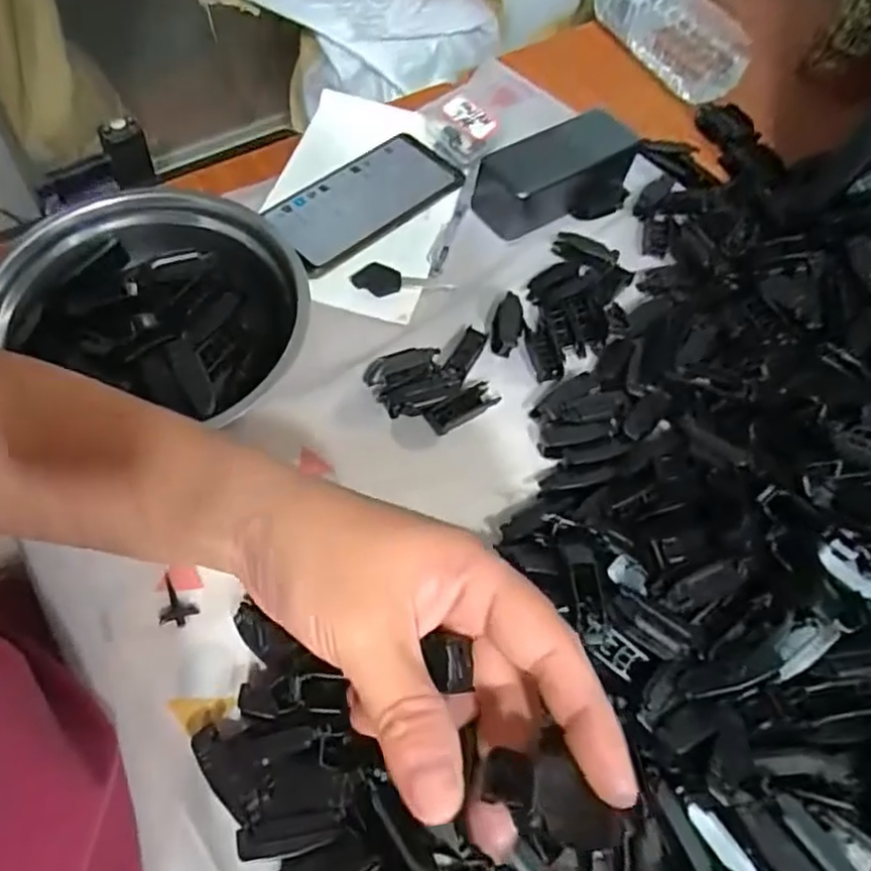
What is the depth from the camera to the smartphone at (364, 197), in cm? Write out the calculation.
Edges: (288, 245), (439, 154)
Actual size parallel to the image plane ~ 14.5 cm
Size in pixels = sqrt((439 - 288)**2 + (245 - 154)**2) = 176 px
Focal length ~ 650 px
Distance from the camera = focal length * actual size / size in pixels = 650 * 14.5 / 176 = 53.6 cm
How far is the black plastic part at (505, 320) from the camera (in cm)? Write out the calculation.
Edges: (516, 294), (499, 356)
Actual size parallel to the image plane ~ 4.7 cm
Size in pixels = sqrt((516 - 499)**2 + (356 - 294)**2) = 64 px
Distance from the camera = focal length * actual size / size in pixels = 650 * 4.7 / 64 = 47.7 cm
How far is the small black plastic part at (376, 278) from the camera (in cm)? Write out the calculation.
Edges: (353, 273), (399, 292)
Actual size parallel to the image plane ~ 3.8 cm
Size in pixels = sqrt((399 - 353)**2 + (292 - 273)**2) = 50 px
Distance from the camera = focal length * actual size / size in pixels = 650 * 3.8 / 50 = 49.4 cm
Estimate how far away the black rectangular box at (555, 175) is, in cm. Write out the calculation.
Edges: (473, 212), (634, 133)
Actual size parallel to the image plane ~ 14.4 cm
Size in pixels = sqrt((634 - 473)**2 + (212 - 133)**2) = 179 px
Distance from the camera = focal length * actual size / size in pixels = 650 * 14.4 / 179 = 52.3 cm
